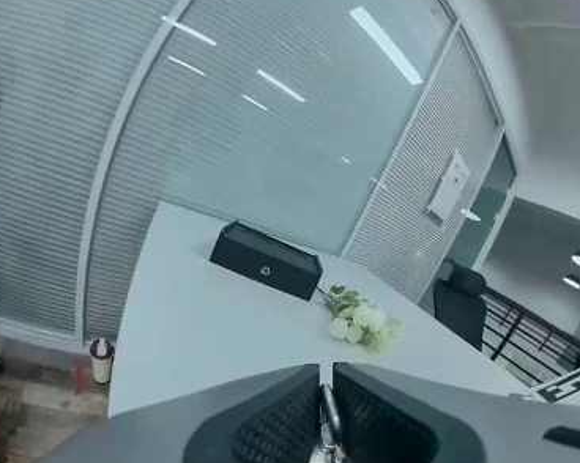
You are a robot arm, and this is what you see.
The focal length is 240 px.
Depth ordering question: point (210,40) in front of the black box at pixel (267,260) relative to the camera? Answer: No.
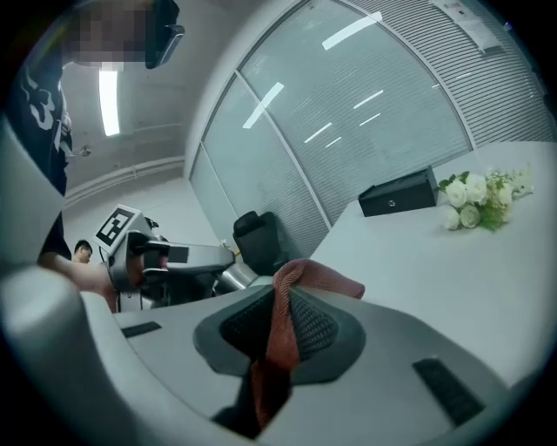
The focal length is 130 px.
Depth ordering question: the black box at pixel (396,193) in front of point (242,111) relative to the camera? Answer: Yes.
